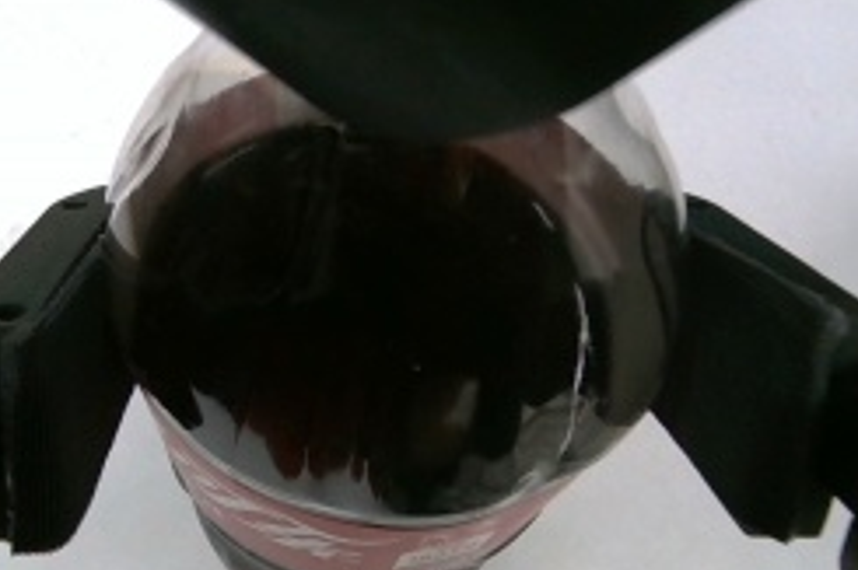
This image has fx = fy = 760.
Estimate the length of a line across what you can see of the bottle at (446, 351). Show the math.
Real size: about 6.0 cm
Opposite edges: (116, 310), (661, 379)
Size in the image = sqrt((661 - 116)^2 + (379 - 310)^2) = 549 px
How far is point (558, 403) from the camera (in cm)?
7.2
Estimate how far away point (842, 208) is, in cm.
27.2
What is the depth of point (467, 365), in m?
0.070
